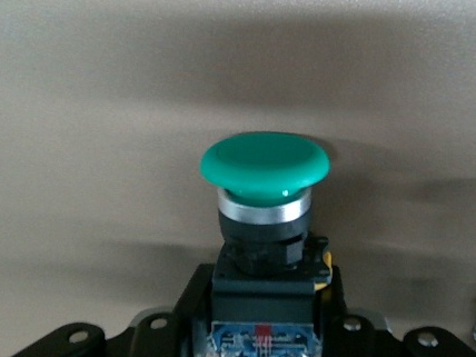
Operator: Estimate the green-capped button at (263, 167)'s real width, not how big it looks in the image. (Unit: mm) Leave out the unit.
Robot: 37
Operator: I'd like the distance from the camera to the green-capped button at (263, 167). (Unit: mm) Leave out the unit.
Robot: 122
